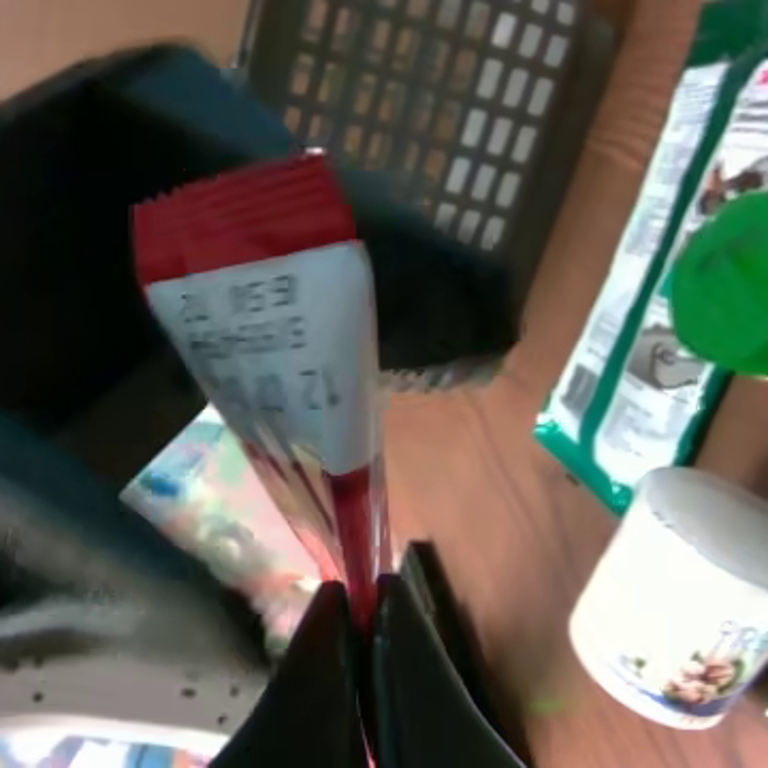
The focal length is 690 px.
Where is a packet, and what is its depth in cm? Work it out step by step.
Pixel: (250, 254)
Endpoints: (217, 180), (378, 573)
Apparent size = sqrt((378 - 217)^2 + (573 - 180)^2) = 425 px
Physical size: about 5.2 cm
Depth = focal length * physical size / apparent size = 690 * 5.2 / 425 = 8.4 cm
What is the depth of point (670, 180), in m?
0.415
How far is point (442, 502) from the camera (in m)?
0.687
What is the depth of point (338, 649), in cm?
7.2
